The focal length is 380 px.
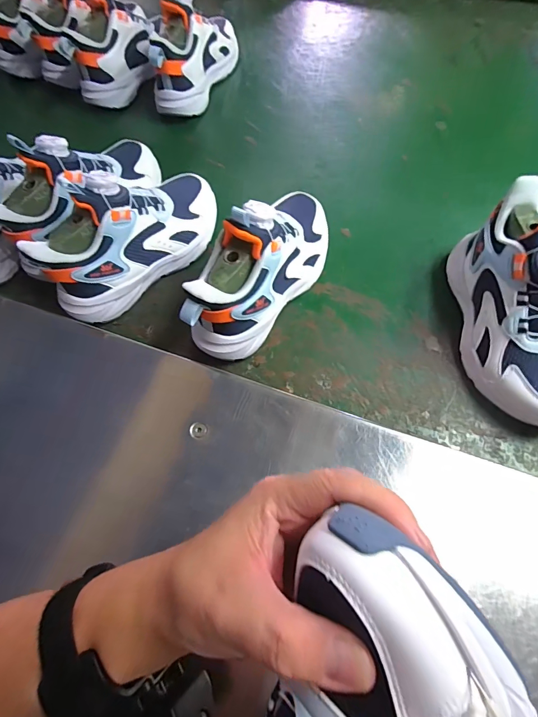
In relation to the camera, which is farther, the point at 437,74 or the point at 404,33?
the point at 404,33

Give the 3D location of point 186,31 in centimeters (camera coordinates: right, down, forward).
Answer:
(-11.1, -44.0, 51.2)

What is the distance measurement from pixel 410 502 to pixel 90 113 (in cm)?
75.0

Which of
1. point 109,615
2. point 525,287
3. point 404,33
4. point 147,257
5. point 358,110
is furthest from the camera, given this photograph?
point 404,33

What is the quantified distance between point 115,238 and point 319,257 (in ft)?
0.680

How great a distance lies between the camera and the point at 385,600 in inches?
4.83

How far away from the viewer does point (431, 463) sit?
30.5cm

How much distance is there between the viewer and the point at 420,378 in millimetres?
371

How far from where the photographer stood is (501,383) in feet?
1.093

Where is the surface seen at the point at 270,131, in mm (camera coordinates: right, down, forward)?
(3, -324, 543)

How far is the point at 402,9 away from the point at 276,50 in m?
0.242

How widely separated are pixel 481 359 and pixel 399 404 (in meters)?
0.084

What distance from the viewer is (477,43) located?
23.77 inches

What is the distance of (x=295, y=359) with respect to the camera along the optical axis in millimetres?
384

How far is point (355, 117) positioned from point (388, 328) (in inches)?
13.85

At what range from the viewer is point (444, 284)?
0.415 metres

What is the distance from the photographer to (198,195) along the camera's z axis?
0.429m

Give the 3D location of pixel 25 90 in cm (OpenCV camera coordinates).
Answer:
(-44.1, -48.6, 69.0)

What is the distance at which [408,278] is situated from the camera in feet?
1.391

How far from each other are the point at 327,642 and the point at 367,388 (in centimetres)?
26.1

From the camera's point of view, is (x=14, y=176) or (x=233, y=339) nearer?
(x=233, y=339)

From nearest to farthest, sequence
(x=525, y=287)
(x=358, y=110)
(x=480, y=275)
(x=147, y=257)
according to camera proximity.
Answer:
1. (x=525, y=287)
2. (x=480, y=275)
3. (x=147, y=257)
4. (x=358, y=110)

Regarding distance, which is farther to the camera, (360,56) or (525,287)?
(360,56)
